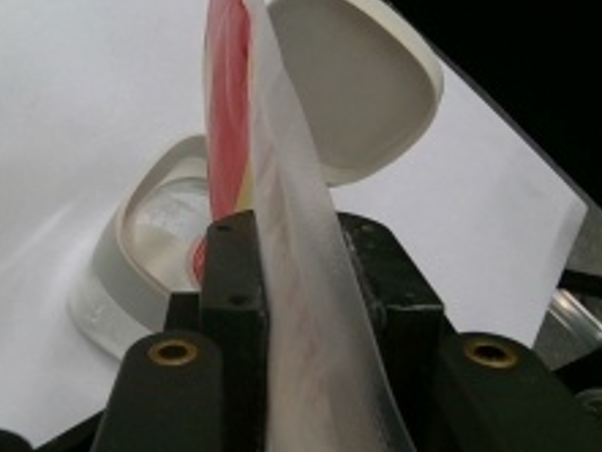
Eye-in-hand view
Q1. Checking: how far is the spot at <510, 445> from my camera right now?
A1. The spot at <510, 445> sits about 6.3 cm away.

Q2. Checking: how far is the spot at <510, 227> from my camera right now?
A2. The spot at <510, 227> sits about 46.7 cm away.

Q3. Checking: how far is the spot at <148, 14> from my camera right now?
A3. The spot at <148, 14> sits about 38.1 cm away.

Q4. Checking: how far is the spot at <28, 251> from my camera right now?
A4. The spot at <28, 251> sits about 28.5 cm away.

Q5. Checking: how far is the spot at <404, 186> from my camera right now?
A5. The spot at <404, 186> sits about 43.0 cm away.

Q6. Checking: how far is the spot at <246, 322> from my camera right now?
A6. The spot at <246, 322> sits about 8.3 cm away.

